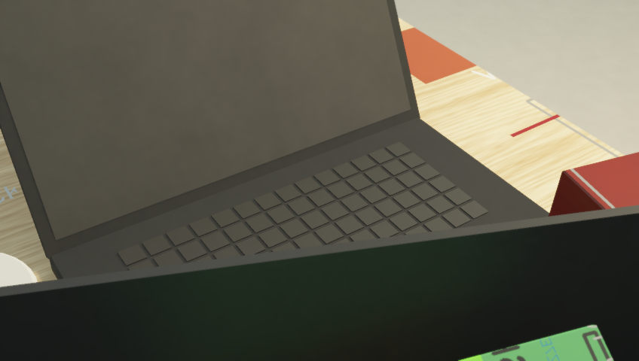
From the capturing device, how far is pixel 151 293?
24.9 cm

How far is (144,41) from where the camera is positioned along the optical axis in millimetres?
564

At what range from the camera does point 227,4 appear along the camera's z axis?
0.596 metres

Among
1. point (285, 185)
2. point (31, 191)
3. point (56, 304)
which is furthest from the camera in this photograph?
point (285, 185)

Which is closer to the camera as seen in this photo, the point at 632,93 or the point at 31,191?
the point at 31,191

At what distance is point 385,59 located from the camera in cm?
67.7

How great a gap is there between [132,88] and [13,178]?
0.486 feet

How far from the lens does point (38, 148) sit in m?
0.531

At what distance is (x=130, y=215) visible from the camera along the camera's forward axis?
0.569 m

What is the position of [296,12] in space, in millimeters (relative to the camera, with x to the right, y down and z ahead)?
(-19, -140, 628)

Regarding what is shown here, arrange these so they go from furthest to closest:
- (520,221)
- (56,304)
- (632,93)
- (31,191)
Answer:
(632,93) > (31,191) > (520,221) > (56,304)

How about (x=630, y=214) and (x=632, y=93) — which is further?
(x=632, y=93)

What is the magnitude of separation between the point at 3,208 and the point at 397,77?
1.153ft

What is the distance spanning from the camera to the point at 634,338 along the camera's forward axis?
33.1 centimetres

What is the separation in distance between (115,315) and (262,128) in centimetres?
37.9

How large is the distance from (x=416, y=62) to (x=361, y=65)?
6.30 inches

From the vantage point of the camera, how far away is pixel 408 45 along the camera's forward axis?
83.6 centimetres

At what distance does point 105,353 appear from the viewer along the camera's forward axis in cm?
26.2

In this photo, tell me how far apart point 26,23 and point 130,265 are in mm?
182

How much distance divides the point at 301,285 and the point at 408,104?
1.485 ft

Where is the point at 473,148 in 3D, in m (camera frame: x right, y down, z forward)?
(0.140, -0.029, 0.687)

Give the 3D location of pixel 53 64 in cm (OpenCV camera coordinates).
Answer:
(-18.7, -8.2, 53.2)
